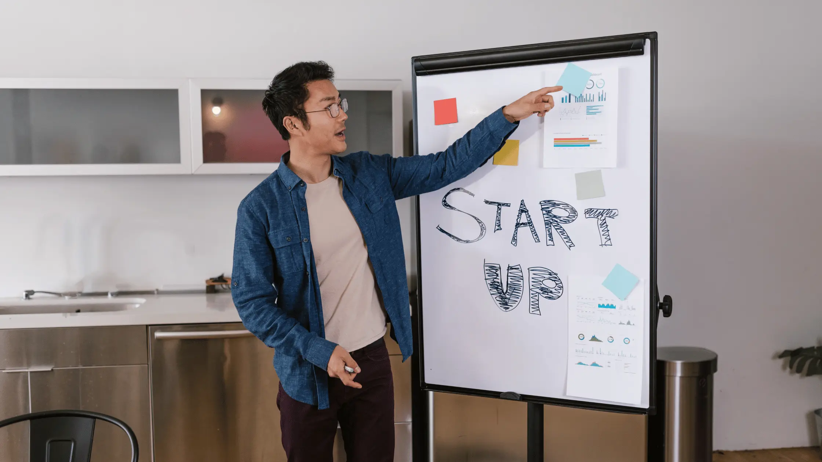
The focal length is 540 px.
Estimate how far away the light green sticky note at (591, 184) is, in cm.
135.8
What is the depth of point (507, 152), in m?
1.442
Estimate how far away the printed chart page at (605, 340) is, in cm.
136.8
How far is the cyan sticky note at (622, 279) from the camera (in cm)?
134.1
